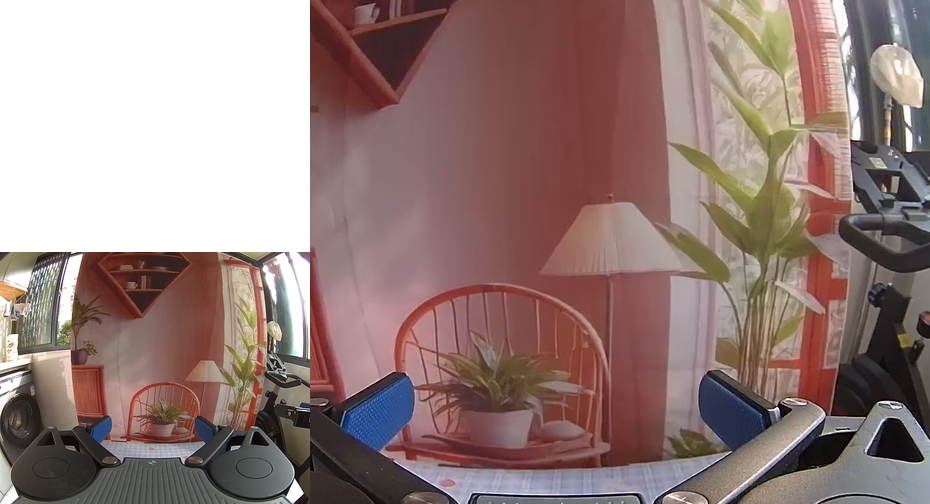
the backdrop seen at <482, 154> depth (from camera) = 27.3in
the point at <550, 381> or the exercise bike seen at <899, 260> farther away = the point at <550, 381>
lens-to-point at <540, 316> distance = 29.6in
further back: the point at <589, 7> or the point at <794, 206> = the point at <794, 206>
the point at <618, 412> distance from viewpoint = 32.1in
the exercise bike seen at <899, 260>–the point at <540, 316> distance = 23.4in
distance the point at <794, 206> to the point at <341, 182> = 32.7in
the point at <341, 182> distance to camera = 26.3in
